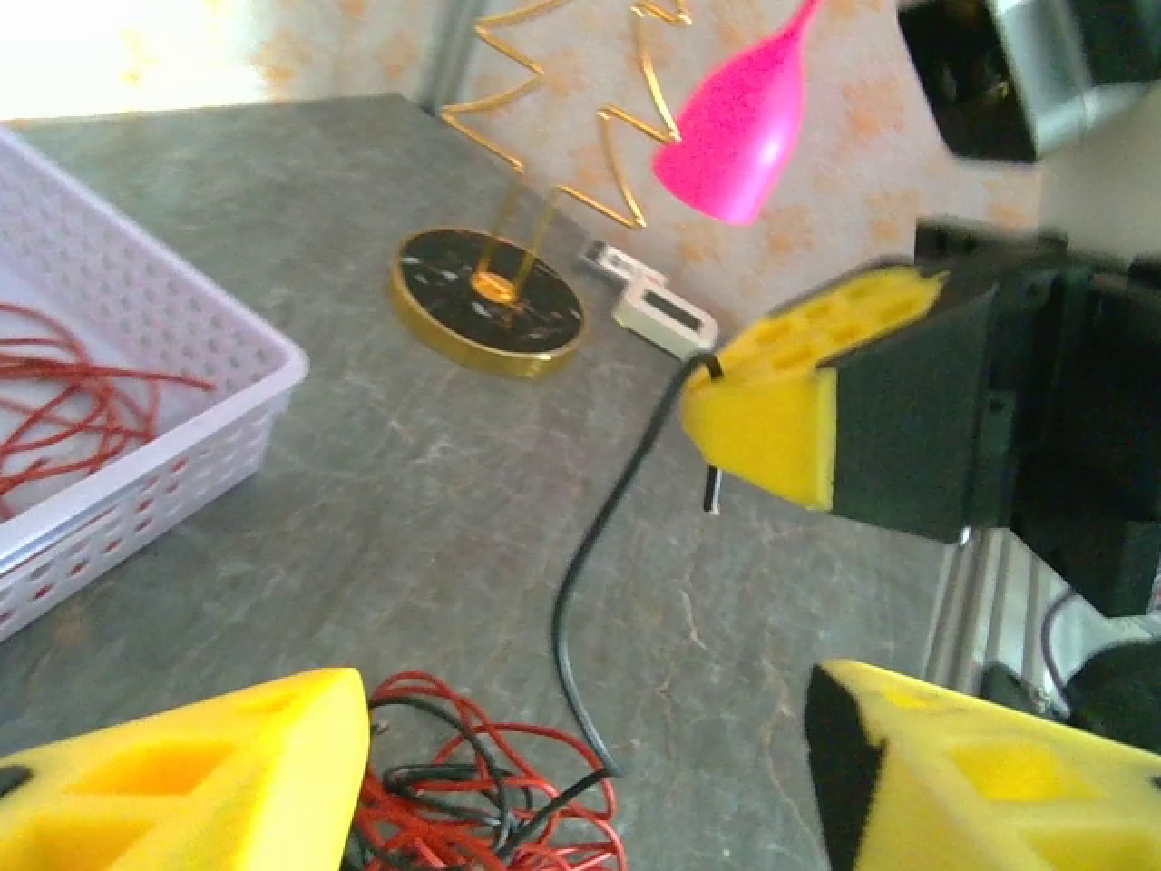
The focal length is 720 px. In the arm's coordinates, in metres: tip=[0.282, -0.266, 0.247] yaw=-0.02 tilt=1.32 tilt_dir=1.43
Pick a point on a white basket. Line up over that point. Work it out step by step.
White basket: pixel (78, 262)
Spot straight below the gripper: below the image
Offset right in the image ~ -0.199 m
Offset up in the image ~ 0.279 m
Image right, in the arm's axes = (cos(yaw), sin(yaw)) = (cos(-0.02), sin(-0.02)) = (1.000, -0.020)
Image up, in the arm's axes = (-sin(yaw), cos(yaw)) = (0.020, 1.000)
Move = offset right * image right + offset up * image up = -0.199 * (1.000, -0.020) + 0.279 * (0.020, 1.000) = (-0.193, 0.283) m
Goal = tip + move = (0.282, -0.266) + (-0.193, 0.283) = (0.089, 0.017) m
Length of the move = sqrt((-0.193)**2 + 0.283**2) = 0.343 m
Already lined up (within 0.02 m)? 0.343 >= 0.02, so no
